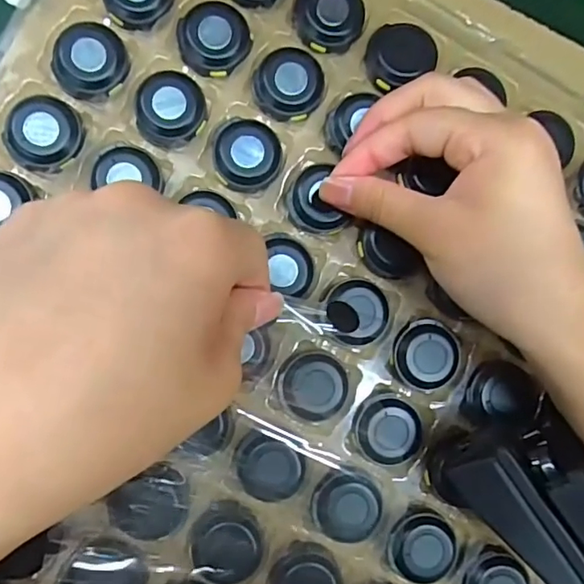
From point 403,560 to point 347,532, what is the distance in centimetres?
2.6

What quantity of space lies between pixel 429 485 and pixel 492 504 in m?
0.038

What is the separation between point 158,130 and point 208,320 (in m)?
0.127

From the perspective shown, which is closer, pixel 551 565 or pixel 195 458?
pixel 551 565

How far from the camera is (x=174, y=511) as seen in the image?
0.714 feet

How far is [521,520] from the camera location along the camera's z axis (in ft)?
0.635

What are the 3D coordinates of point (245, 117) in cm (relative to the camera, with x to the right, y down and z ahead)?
(-2.0, -7.4, 23.0)

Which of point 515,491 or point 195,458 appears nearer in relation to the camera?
point 515,491

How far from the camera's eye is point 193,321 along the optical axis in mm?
126

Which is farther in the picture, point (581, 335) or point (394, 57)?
point (394, 57)

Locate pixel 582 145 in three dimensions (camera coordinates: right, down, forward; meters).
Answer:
(0.132, -0.066, 0.245)

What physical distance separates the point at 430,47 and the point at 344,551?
8.70 inches

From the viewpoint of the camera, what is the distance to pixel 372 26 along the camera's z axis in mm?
239

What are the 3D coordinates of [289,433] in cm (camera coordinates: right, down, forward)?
(-0.1, 5.9, 22.5)

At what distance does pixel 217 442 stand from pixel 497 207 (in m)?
0.140

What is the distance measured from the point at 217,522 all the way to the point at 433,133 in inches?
6.83

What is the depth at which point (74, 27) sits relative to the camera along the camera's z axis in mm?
223

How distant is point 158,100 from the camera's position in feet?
0.736

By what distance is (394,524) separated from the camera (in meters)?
0.229

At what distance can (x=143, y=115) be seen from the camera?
22.5cm

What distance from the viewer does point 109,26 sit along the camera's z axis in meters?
0.227
